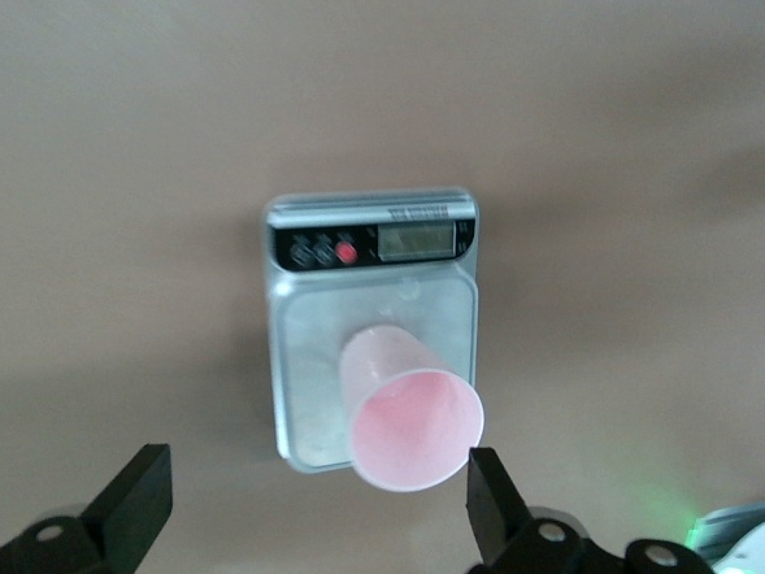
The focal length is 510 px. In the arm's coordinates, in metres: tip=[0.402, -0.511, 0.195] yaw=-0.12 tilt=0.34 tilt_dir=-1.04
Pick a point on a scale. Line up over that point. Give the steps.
Scale: pixel (356, 261)
Spot straight below the gripper: (279, 272)
Offset right in the image ≈ 0.051 m
Offset up in the image ≈ 0.002 m
Image right, in the arm's axes = (cos(yaw), sin(yaw)) = (cos(-0.12), sin(-0.12)) = (0.993, -0.120)
Image up, in the arm's axes = (-sin(yaw), cos(yaw)) = (0.120, 0.993)
Move = offset right × image right + offset up × image up = 0.051 × (0.993, -0.120) + 0.002 × (0.120, 0.993) = (0.051, -0.004) m
New position = tip + move = (0.402, -0.511) + (0.051, -0.004) = (0.453, -0.515) m
Length of the move = √(0.051² + (-0.004)²) = 0.051 m
Already lined up (within 0.02 m)? 0.051 ≥ 0.02, so no
